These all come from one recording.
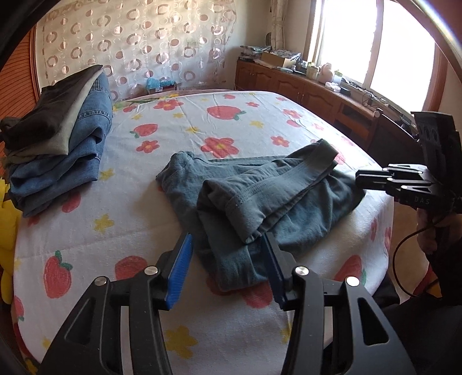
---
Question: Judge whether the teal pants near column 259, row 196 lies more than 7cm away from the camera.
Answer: yes

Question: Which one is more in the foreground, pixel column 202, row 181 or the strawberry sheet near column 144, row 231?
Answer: strawberry sheet near column 144, row 231

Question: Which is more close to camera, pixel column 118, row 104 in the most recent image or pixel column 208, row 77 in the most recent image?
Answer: pixel column 118, row 104 in the most recent image

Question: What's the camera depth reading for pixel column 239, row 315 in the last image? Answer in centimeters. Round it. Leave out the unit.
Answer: 11

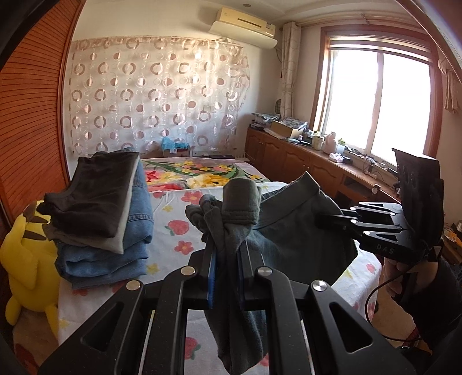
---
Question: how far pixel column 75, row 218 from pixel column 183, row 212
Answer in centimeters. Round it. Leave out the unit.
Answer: 24

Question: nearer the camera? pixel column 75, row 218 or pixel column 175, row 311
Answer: pixel column 175, row 311

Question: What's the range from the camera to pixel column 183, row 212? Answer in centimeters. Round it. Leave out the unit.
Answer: 38

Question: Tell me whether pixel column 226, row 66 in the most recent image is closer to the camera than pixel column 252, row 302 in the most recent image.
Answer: no

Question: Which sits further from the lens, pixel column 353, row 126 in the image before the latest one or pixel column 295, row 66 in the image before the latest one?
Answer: pixel column 295, row 66 in the image before the latest one

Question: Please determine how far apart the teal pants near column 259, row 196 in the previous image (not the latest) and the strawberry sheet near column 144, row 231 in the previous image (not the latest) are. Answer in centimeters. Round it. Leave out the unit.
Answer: 10

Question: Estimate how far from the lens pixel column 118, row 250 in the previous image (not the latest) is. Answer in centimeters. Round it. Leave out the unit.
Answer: 13

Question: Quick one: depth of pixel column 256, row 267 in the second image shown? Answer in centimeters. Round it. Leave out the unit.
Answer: 8

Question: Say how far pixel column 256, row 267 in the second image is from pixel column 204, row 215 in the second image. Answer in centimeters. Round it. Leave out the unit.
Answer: 5

